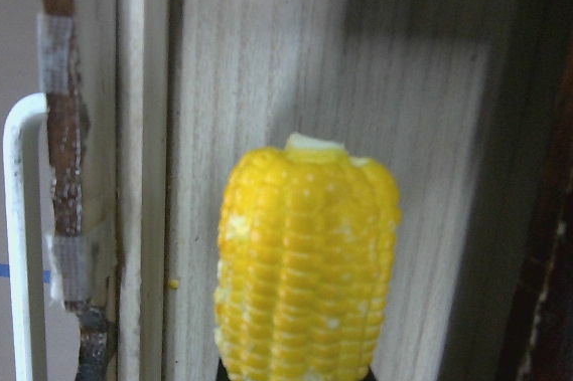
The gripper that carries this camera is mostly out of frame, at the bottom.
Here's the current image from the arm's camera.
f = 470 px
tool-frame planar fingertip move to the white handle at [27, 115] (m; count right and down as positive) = [-0.094, -0.089]
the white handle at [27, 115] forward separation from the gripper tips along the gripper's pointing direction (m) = 0.017
